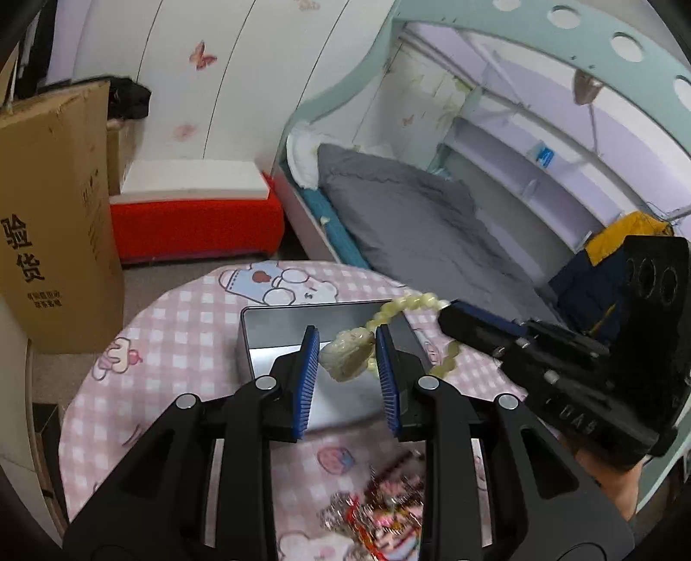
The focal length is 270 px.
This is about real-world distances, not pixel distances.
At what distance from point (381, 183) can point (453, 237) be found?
41.5 centimetres

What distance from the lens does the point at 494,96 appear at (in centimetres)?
138.3

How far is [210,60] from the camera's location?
0.749m

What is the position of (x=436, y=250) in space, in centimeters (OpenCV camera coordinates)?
(33.6, -6.1, 96.8)

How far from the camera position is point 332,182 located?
1.065m

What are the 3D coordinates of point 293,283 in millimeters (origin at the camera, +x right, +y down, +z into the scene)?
(-61, 19, 299)

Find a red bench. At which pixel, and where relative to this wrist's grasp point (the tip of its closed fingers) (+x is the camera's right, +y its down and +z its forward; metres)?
[194, 224], offset (-0.596, -0.199, 0.787)

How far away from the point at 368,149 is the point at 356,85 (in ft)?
1.361

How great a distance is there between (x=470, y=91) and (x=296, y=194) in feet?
4.840

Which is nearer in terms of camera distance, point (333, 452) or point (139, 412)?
point (139, 412)

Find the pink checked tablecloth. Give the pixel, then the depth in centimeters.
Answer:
[173,345], 19.0 centimeters

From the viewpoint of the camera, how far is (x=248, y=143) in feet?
3.762

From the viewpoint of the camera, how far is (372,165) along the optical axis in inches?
47.64

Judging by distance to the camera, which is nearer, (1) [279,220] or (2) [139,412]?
(2) [139,412]

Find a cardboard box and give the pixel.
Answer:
(51, 216)

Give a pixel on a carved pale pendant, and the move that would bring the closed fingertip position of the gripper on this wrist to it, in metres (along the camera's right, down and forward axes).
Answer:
(347,353), offset (0.001, 0.006, -0.008)

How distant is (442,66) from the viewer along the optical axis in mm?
1222

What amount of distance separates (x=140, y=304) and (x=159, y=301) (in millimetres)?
902

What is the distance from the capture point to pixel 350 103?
48.16 inches

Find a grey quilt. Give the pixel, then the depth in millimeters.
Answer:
(410,216), 1083 millimeters

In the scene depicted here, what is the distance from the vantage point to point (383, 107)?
4.344 ft

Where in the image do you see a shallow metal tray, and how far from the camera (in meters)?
(280, 323), 0.183 meters

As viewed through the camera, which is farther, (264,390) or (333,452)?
(333,452)
